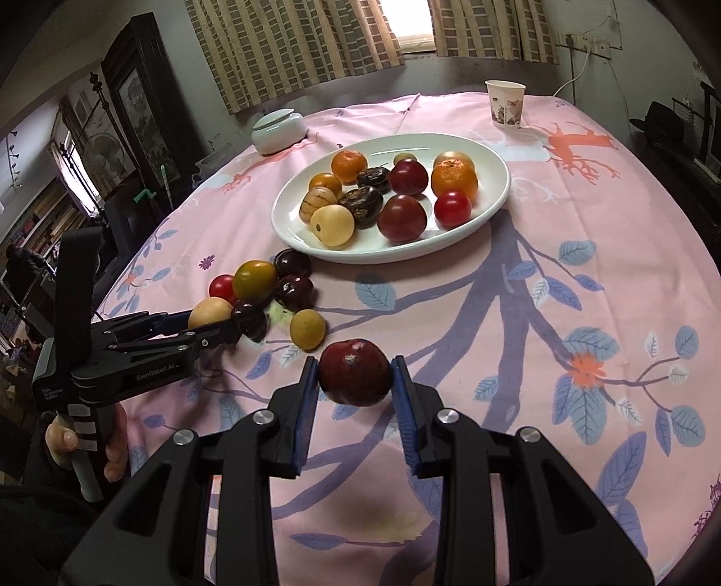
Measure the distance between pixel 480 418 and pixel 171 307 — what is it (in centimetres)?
33.5

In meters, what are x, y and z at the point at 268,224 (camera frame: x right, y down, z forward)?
(-0.114, -0.090, 0.337)

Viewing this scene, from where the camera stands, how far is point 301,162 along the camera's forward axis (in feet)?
1.47

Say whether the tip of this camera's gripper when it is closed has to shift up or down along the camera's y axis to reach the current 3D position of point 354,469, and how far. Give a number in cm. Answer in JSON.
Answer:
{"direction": "down", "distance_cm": 5.9}

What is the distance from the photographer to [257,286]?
0.724 ft

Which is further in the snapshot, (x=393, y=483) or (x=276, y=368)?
(x=276, y=368)

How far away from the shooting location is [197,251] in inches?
13.78

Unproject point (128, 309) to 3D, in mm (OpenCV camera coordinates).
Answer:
(-349, 22, 317)

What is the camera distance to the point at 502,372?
0.467 ft

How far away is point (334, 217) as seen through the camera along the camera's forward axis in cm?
23.0

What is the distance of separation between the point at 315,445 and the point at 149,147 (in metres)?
2.01

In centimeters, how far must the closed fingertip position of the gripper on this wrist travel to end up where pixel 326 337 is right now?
7.2

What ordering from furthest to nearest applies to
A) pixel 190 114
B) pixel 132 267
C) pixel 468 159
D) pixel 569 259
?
pixel 190 114
pixel 132 267
pixel 468 159
pixel 569 259

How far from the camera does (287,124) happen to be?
0.53 m

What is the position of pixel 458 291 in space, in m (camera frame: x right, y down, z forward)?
(0.073, -0.002, 0.192)

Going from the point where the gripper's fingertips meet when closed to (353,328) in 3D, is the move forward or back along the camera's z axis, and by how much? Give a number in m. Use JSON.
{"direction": "forward", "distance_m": 0.068}

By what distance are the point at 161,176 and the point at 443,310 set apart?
6.529 feet

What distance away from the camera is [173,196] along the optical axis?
4.786ft

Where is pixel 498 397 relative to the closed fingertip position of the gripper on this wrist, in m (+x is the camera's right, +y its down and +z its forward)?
(0.078, 0.021, 0.004)

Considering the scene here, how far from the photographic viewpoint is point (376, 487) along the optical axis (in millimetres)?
120

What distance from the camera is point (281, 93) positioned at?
103.8 cm

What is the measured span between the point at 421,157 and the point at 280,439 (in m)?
0.35

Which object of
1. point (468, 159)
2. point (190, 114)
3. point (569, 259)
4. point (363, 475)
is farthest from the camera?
point (190, 114)

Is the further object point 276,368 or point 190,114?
point 190,114

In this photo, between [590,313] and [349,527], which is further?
[590,313]

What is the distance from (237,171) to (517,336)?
642 mm

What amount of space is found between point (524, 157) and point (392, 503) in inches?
15.30
